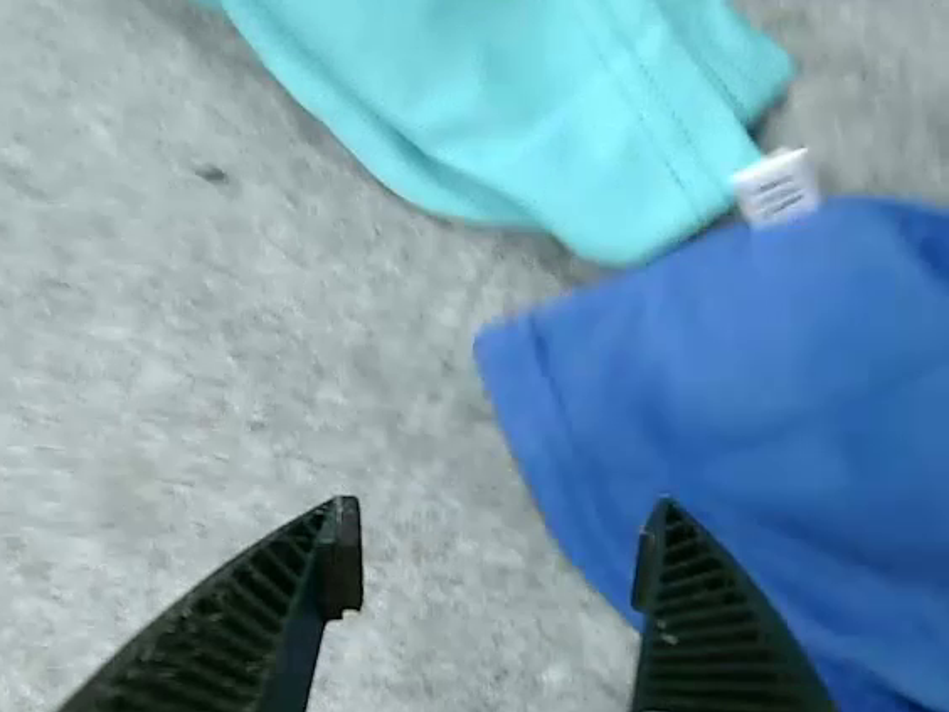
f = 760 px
I need the width of the small white tag at pixel column 778, row 189.
Around 0.018 m
